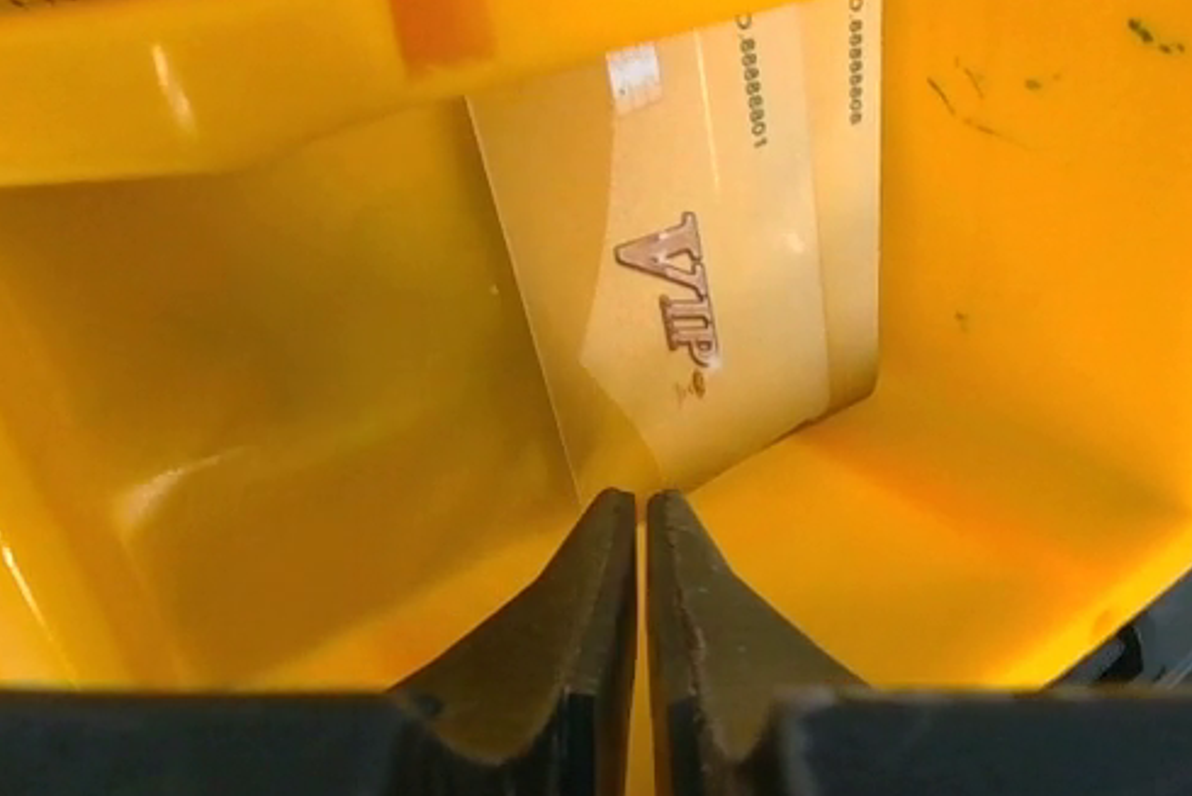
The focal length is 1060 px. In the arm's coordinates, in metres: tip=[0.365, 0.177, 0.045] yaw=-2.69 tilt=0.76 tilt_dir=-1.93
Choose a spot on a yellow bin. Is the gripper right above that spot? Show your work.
Yellow bin: pixel (122, 405)
Going straight down, the gripper lands at: (519, 422)
Error right in the image ≈ -0.059 m
Error up in the image ≈ 0.020 m
Image right, in the arm's axes = (cos(yaw), sin(yaw)) = (cos(-2.69), sin(-2.69)) = (-0.900, -0.436)
Image up, in the arm's axes = (-sin(yaw), cos(yaw)) = (0.436, -0.900)
Move = error right × image right + error up × image up = -0.059 × (-0.900, -0.436) + 0.020 × (0.436, -0.900) = (0.062, 0.008) m
New position = tip + move = (0.365, 0.177) + (0.062, 0.008) = (0.427, 0.185) m
Distance to move = √(0.062² + 0.008²) = 0.063 m
Lined up (within 0.02 m)? 0.063 ≥ 0.02, so no
